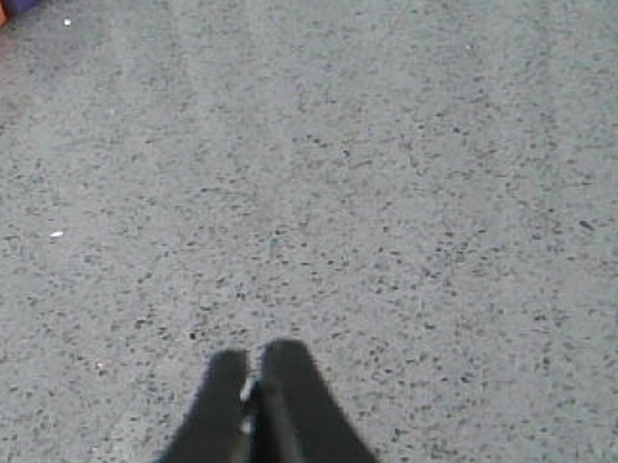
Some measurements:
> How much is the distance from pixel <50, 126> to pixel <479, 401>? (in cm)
25.8 centimetres.
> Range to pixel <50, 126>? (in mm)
457 millimetres.
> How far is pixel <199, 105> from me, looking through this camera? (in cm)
45.7 centimetres.
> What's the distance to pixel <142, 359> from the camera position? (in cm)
33.5 centimetres.
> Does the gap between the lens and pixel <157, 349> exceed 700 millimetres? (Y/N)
N.
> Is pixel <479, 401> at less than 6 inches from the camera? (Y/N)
N.
